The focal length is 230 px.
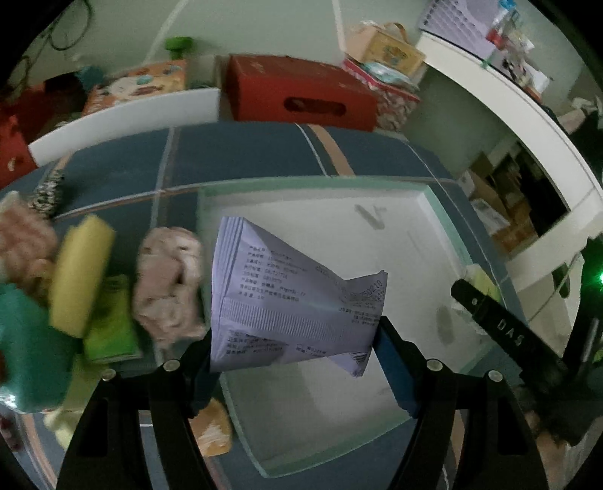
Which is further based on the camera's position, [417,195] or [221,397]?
[417,195]

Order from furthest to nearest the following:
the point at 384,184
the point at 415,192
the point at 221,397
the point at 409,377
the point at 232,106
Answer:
1. the point at 232,106
2. the point at 415,192
3. the point at 384,184
4. the point at 221,397
5. the point at 409,377

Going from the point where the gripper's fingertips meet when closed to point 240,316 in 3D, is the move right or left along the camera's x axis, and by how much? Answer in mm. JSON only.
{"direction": "left", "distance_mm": 20}

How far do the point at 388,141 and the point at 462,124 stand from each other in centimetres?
97.8

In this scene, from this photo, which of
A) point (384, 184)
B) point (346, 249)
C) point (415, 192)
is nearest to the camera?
point (346, 249)

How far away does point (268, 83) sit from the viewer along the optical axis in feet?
1.133

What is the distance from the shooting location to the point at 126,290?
0.454 ft

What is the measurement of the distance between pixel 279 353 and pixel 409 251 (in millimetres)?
220

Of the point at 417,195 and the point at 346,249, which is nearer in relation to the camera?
the point at 346,249

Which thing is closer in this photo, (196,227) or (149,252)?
(149,252)

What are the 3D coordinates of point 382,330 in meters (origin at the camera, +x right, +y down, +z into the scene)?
(0.036, 0.032, 0.095)

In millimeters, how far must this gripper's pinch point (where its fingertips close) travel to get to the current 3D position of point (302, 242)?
100

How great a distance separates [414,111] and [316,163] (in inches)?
32.87

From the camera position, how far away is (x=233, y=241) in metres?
0.073

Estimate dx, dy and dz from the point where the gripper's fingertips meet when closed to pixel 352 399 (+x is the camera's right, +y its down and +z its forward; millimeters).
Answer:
(43, 79, 29)

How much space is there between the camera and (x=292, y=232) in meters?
0.219

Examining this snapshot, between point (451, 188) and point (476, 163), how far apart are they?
1.344 m

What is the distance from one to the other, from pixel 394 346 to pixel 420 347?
14.6 centimetres

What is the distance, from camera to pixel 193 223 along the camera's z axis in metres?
0.202

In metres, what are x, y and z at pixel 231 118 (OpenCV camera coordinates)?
(-0.146, -0.301, 0.415)

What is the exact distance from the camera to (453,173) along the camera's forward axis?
126.1 cm

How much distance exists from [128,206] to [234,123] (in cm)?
20.8

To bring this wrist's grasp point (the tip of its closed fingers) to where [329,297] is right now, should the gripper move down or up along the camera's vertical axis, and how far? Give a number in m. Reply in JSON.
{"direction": "up", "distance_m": 0.020}

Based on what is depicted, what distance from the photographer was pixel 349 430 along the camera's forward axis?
0.147m

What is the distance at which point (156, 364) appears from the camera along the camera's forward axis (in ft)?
0.451

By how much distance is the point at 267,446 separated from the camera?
0.419 feet

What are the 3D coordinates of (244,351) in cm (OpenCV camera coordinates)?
(-2.0, 3.4, 7.8)
